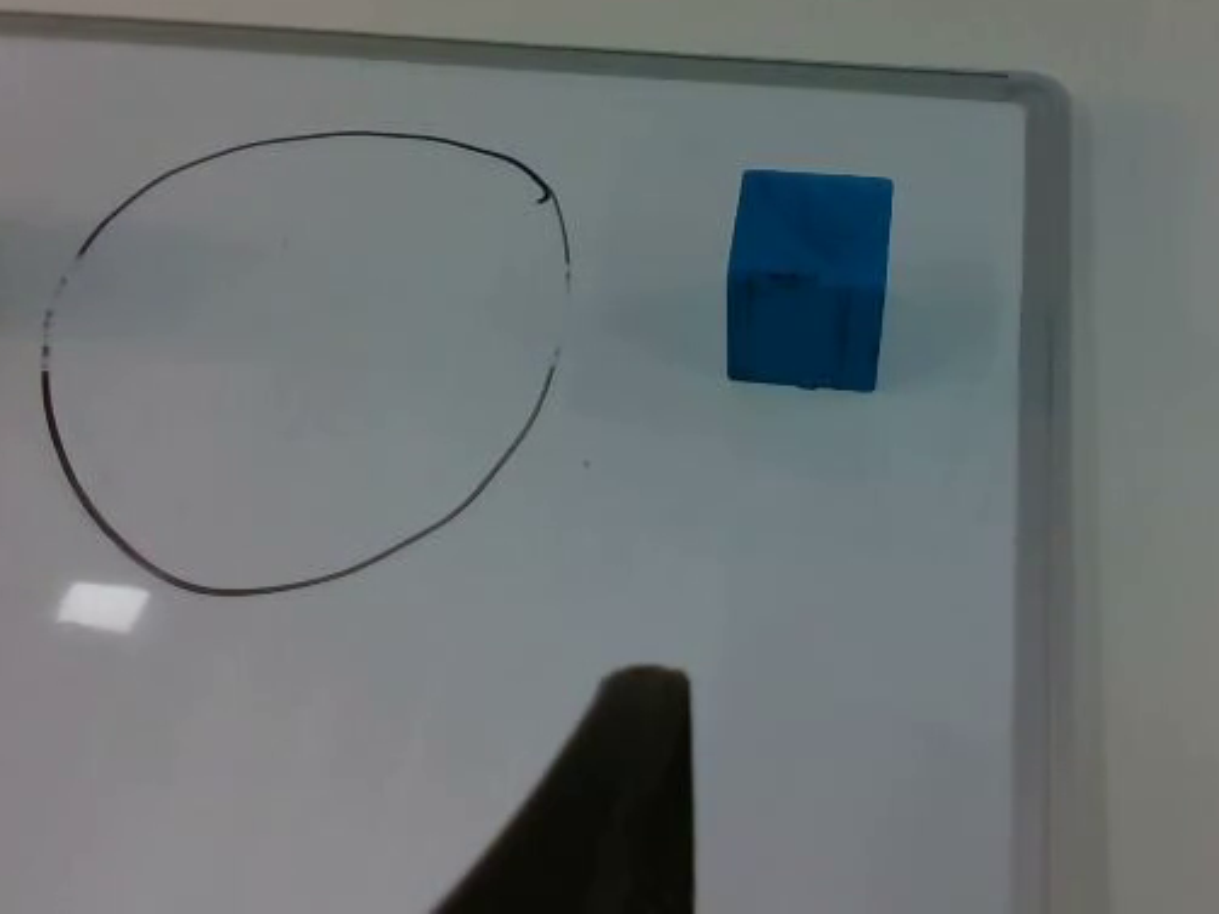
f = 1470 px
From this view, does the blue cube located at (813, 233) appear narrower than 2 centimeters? no
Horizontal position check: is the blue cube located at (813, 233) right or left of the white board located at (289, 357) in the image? right
